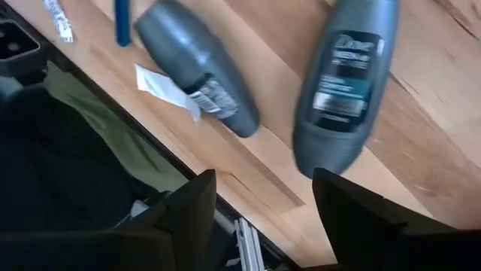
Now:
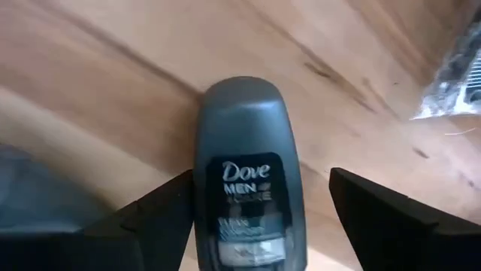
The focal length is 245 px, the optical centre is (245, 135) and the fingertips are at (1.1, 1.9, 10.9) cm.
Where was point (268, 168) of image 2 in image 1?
[371, 45]
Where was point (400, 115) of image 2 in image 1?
out of view
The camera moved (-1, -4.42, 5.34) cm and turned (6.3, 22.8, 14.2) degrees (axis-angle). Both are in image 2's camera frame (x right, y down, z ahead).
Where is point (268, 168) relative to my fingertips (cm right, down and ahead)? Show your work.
Same point in image 1: (371, 45)
Lens distortion: small
Without the rotation = (371, 45) rotated by (-6.3, -22.8, -14.2) degrees = (244, 68)
Shift in y = 68 - 168 = -100 px
Pixels from centre = 68 - 135 = -67 px
Depth = (focal length * move down - pixels from centre * move ahead) / shift = (245 * (-4.42) - (-67) * 5.34) / (-100) = (-1082.9 - (-357.78)) / (-100) = -725.12 / (-100) = 7.3 cm
Right of the camera = (x - centre x) * depth / focal length = (268 - 245) * 7.3 / 245 = 0.7 cm
Down from the camera = (y - centre y) * depth / focal length = (168 - 135) * 7.3 / 245 = 1.0 cm
From the fingertips = (right, down, depth) - fingertips = (0.7, 1.0, 7.3) - (1.1, 1.9, 10.9) = (-0.4, -0.9, -3.6) cm
Between the fingers? no
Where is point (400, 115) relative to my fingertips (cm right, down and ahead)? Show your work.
Same point in image 1: out of view, so can't triangulate
Depth by eye ~ 10.6 cm
Right of the camera = (x - centre x) * depth / focal length = (400 - 245) * 10.6 / 245 = 6.7 cm
Down from the camera = (y - centre y) * depth / focal length = (115 - 135) * 10.6 / 245 = -0.9 cm
From the fingertips = (right, down, depth) - fingertips = (6.7, -0.9, 10.6) - (1.1, 1.9, 10.9) = (5.6, -2.8, -0.3) cm
Between the fingers? no
